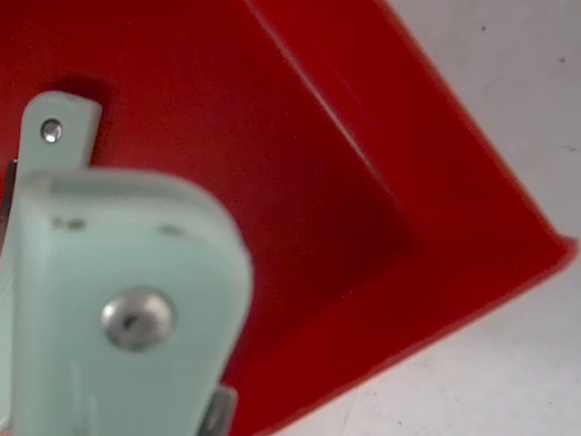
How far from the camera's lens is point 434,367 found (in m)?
0.18

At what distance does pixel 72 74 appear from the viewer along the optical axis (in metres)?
0.17

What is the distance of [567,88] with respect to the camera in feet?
0.62

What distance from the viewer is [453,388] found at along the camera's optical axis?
18.5cm

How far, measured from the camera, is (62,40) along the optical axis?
0.17m

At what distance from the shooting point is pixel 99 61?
175 millimetres

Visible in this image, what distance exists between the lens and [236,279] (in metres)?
0.06

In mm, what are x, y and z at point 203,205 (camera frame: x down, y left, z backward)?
(-1, 9, -63)

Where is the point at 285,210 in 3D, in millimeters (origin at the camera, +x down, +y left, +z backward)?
(-2, 3, -181)

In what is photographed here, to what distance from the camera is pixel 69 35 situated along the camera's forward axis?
0.571 feet

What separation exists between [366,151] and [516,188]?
0.215 ft

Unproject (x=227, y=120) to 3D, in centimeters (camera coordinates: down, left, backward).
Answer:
(-2.6, 1.9, -17.9)

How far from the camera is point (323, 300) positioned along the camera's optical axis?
0.18 meters
